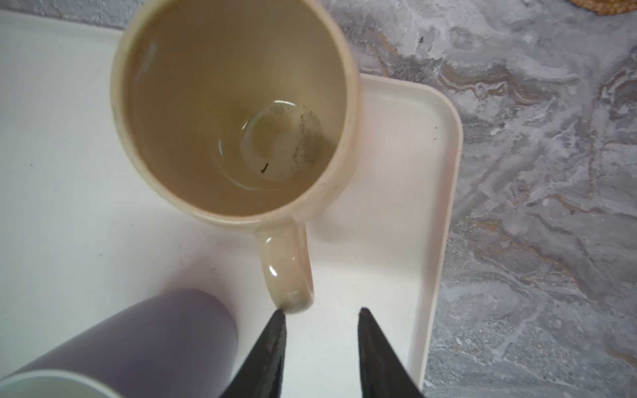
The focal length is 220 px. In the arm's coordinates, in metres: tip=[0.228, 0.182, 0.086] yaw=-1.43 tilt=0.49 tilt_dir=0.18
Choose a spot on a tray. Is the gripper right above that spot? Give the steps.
Tray: pixel (98, 245)
Where the gripper would land: (319, 268)
Gap right in the image ≈ -0.166 m
Gap up in the image ≈ 0.017 m
Image right, in the arm's axes = (cos(yaw), sin(yaw)) = (cos(-1.43), sin(-1.43)) = (0.140, -0.990)
Image up, in the arm's axes = (-sin(yaw), cos(yaw)) = (0.990, 0.140)
Move = gap right * image right + gap up * image up = -0.166 * (0.140, -0.990) + 0.017 * (0.990, 0.140) = (-0.006, 0.167) m
New position = tip + move = (0.228, 0.182) + (-0.006, 0.167) = (0.222, 0.349) m
Length of the move = sqrt((-0.006)^2 + 0.167^2) = 0.167 m
Lined up (within 0.02 m)? 0.167 >= 0.02, so no
